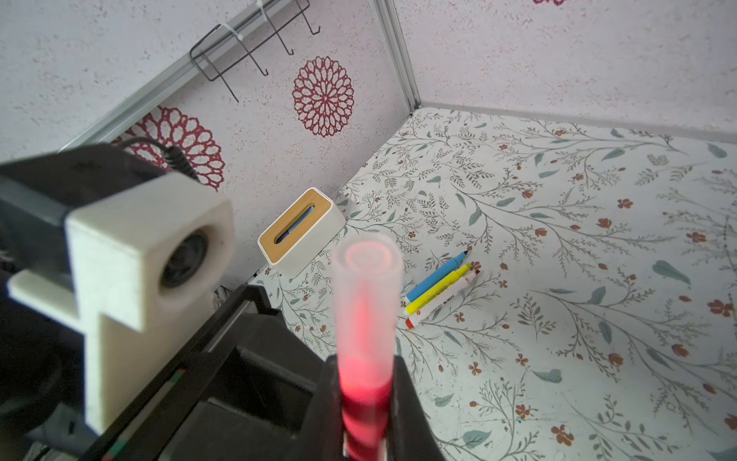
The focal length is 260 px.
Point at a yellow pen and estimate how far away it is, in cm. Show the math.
Pixel: (456, 274)
Edges: (406, 312), (470, 264)
Apparent span = sqrt((470 - 406)^2 + (312 - 264)^2) = 80 px
Actual span ≈ 12.0 cm
Distance = focal length * actual span / apparent span = 260 * 12.0 / 80 = 39.0 cm
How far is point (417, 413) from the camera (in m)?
0.066
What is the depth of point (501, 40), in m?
0.509
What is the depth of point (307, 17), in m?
0.552
